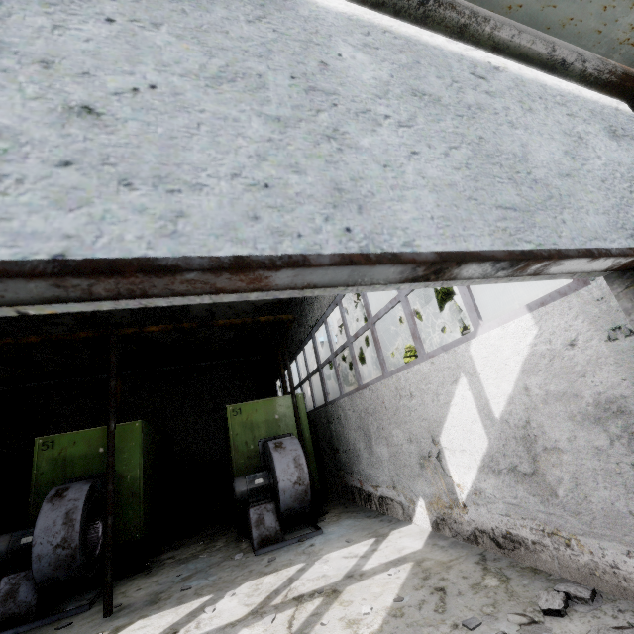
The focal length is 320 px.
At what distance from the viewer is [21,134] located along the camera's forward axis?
563 mm

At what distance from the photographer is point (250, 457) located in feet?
25.5

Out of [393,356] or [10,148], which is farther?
[393,356]

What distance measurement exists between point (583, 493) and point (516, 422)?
32.2 inches

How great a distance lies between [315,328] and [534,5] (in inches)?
369

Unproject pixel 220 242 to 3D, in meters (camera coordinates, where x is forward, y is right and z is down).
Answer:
(0.59, -0.18, -0.14)

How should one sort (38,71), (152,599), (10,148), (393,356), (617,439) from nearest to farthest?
1. (10,148)
2. (38,71)
3. (617,439)
4. (152,599)
5. (393,356)

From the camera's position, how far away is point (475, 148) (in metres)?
0.95

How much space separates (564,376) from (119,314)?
11860 millimetres

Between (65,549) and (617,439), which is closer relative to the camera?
(617,439)

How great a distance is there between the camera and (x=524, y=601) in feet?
9.94

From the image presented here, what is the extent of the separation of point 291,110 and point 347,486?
954 centimetres

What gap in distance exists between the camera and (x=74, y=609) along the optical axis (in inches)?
198

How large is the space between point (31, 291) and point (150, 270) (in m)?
0.19

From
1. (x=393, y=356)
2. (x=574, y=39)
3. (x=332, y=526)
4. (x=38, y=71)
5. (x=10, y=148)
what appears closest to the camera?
(x=10, y=148)

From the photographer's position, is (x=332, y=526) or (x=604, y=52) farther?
(x=332, y=526)

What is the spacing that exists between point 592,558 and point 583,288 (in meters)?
2.54

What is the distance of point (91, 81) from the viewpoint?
25.6 inches

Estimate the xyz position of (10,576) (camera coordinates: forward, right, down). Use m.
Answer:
(5.23, -5.06, 4.27)

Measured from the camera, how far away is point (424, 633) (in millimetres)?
2893

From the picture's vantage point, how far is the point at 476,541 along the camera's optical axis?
4.36 meters

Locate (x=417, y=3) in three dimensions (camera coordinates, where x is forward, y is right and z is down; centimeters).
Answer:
(98, 31, -97)

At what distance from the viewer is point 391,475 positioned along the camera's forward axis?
6398mm
